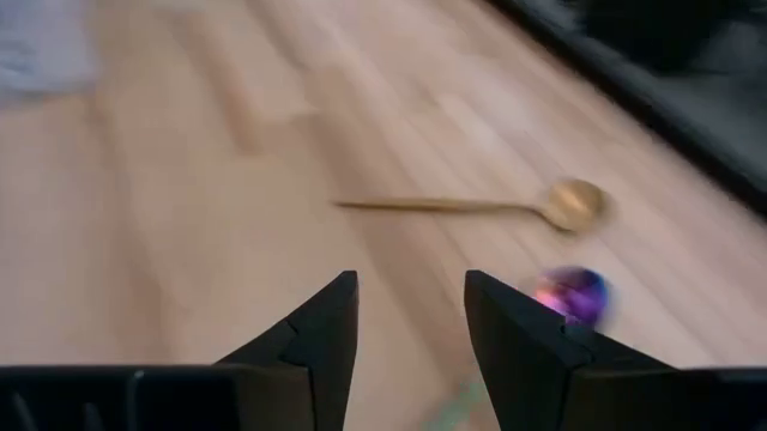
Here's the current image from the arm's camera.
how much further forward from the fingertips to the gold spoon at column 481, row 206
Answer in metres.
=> 0.154 m
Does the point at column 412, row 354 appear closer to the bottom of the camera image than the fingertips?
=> yes
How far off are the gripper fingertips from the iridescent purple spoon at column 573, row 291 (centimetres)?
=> 13.5 cm
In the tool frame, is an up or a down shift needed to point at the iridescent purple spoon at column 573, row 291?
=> down
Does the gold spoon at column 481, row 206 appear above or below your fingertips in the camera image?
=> above
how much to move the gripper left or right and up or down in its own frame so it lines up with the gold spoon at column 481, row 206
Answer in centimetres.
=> right: 5.7 cm and down: 3.0 cm
